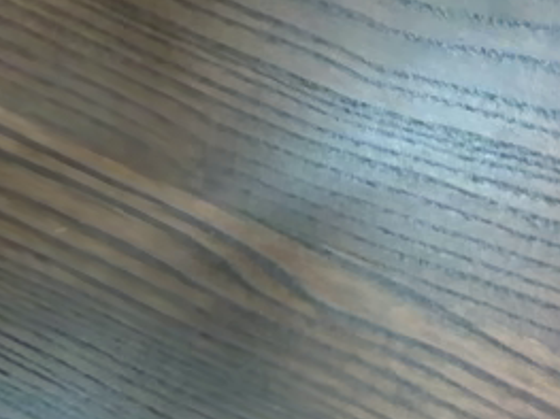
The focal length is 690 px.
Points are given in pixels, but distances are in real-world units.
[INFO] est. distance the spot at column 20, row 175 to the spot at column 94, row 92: 31 mm
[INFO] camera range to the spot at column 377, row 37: 183 mm
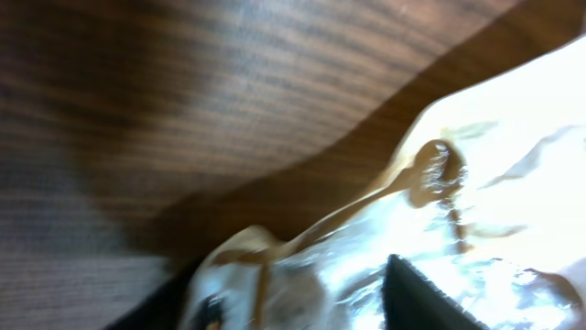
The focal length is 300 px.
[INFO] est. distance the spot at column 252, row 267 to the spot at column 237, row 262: 6 mm
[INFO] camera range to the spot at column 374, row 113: 100 mm
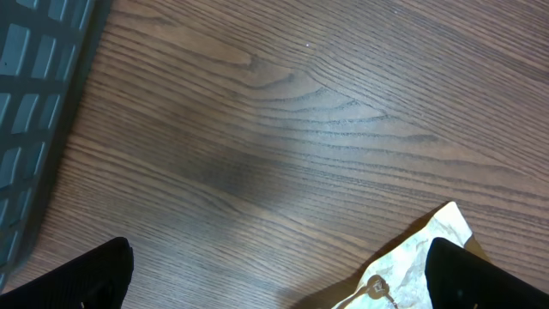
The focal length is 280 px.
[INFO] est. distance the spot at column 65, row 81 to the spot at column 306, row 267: 254 mm
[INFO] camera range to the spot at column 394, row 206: 267 mm
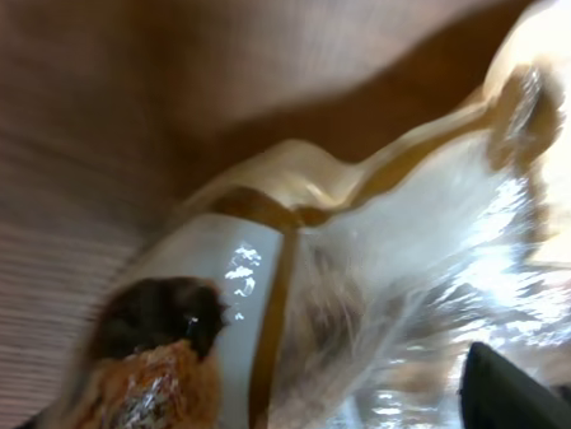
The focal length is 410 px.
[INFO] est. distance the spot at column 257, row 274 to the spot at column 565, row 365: 122 mm
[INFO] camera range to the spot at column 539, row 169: 109 mm
